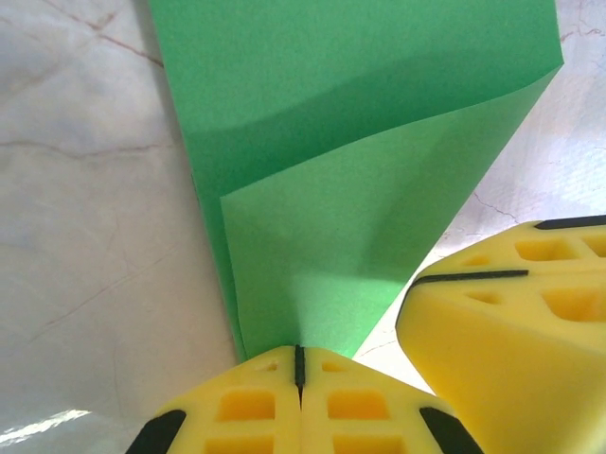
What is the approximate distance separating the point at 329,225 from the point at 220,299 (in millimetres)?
28

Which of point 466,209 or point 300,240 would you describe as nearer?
point 300,240

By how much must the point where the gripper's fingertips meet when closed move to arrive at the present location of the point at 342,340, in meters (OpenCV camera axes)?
(0.011, -0.005, 0.006)

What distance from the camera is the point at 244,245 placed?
0.229 feet

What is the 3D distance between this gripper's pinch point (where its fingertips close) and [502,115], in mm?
84

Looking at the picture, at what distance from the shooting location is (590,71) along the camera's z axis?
0.468ft

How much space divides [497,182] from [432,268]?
0.235 ft

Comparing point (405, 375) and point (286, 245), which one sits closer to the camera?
point (286, 245)

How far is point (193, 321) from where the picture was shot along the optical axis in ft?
0.26

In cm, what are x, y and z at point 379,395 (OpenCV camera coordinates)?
(1.5, 3.1, 6.9)

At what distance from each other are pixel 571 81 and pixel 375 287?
115mm

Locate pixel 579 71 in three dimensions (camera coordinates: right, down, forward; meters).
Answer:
(0.105, -0.059, 0.137)

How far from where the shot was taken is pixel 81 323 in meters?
0.06

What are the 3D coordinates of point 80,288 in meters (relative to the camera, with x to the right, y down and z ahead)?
(-0.036, 0.010, 0.062)

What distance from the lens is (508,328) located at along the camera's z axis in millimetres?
60

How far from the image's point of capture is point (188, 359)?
81 millimetres

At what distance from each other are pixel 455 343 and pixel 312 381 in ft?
0.09

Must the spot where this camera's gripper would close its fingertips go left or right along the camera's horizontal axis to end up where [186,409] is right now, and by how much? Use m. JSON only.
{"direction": "left", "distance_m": 0.020}

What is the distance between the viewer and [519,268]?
0.07 meters

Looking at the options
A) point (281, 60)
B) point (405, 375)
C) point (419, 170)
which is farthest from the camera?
point (405, 375)

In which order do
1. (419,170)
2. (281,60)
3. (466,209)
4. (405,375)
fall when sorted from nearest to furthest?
1. (281,60)
2. (419,170)
3. (466,209)
4. (405,375)

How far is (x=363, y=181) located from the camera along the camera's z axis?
0.08 metres

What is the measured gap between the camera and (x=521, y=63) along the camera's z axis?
3.97 inches

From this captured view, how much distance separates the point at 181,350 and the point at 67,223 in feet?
0.12

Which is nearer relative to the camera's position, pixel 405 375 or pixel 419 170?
pixel 419 170

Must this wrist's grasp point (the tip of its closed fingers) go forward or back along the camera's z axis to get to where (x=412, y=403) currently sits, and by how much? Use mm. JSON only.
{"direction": "back", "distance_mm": 29}

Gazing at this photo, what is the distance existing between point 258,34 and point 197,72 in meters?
0.01
